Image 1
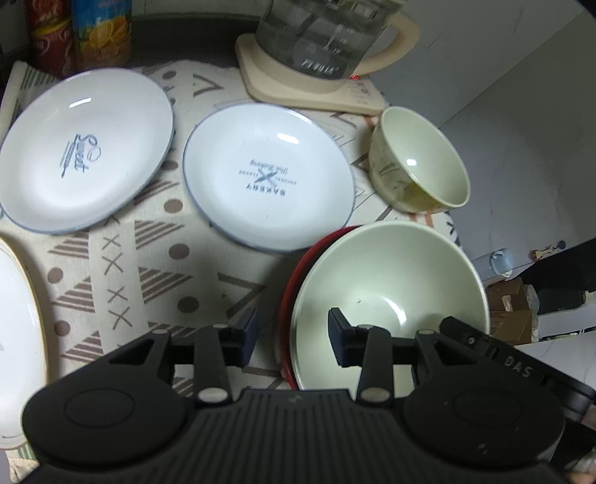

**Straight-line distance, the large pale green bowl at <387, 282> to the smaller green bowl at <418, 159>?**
24 cm

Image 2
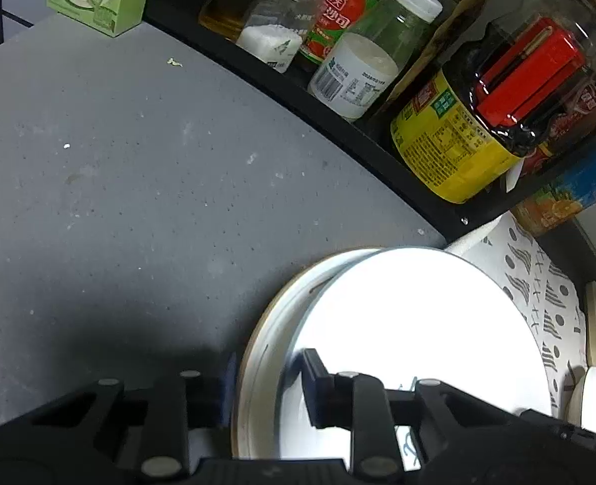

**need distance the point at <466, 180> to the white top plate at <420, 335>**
14 cm

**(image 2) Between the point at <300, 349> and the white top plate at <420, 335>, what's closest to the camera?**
the point at <300, 349>

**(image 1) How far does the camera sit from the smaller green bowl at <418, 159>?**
36 cm

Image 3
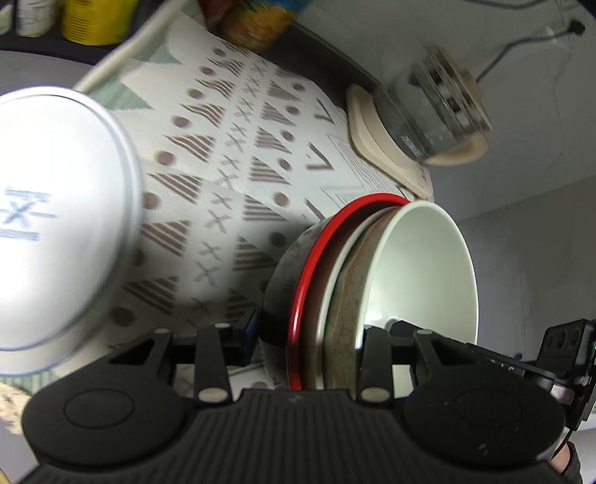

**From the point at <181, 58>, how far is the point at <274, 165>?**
18 cm

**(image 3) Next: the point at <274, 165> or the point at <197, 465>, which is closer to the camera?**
the point at <197, 465>

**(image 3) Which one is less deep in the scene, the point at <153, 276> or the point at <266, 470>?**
the point at <266, 470>

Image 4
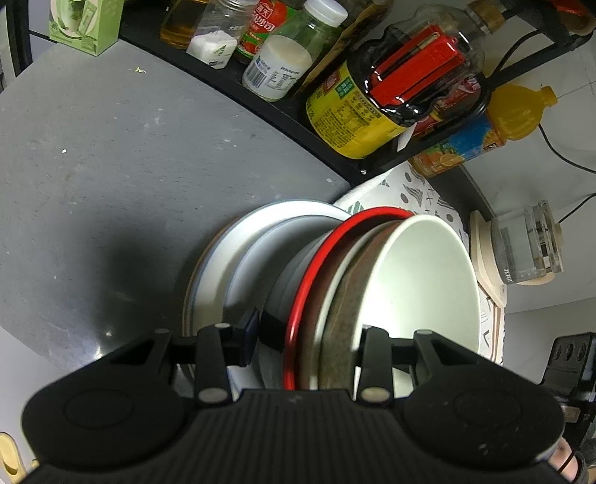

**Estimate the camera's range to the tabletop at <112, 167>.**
19 cm

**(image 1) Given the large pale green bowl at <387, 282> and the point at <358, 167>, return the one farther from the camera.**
the point at <358, 167>

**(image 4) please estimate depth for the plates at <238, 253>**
18 cm

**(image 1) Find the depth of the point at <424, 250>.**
19 cm

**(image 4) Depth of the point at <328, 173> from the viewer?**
31 cm

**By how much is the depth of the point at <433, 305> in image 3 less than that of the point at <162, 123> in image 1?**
4 cm

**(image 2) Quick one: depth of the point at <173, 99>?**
25 cm

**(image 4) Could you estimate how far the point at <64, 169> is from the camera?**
16 cm

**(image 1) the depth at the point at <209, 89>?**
29 cm

